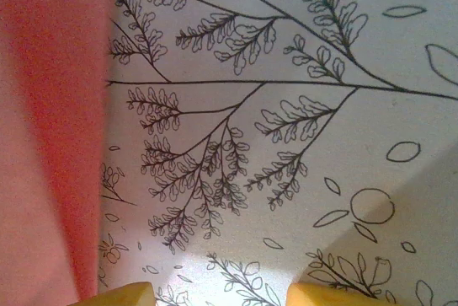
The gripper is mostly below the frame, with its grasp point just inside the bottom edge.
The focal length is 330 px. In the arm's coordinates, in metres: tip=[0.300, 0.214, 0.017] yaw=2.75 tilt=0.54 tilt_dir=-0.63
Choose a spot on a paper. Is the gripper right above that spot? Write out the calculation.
Paper: at (17, 138)
Spot straight below the gripper: (237, 282)
Offset right in the picture ~ -0.070 m
Offset up in the picture ~ 0.041 m
Picture right, in the arm's axes = (cos(yaw), sin(yaw)) = (cos(2.75), sin(2.75)) = (-0.924, 0.382)
Picture up, in the arm's axes = (-sin(yaw), cos(yaw)) = (-0.382, -0.924)
Move = offset right * picture right + offset up * picture up = -0.070 * (-0.924, 0.382) + 0.041 * (-0.382, -0.924) = (0.049, -0.065) m
Target = tip + move = (0.300, 0.214) + (0.049, -0.065) = (0.349, 0.149) m
Length of the move = sqrt(0.049**2 + (-0.065)**2) = 0.081 m
Lined up (within 0.02 m)? 0.081 >= 0.02, so no
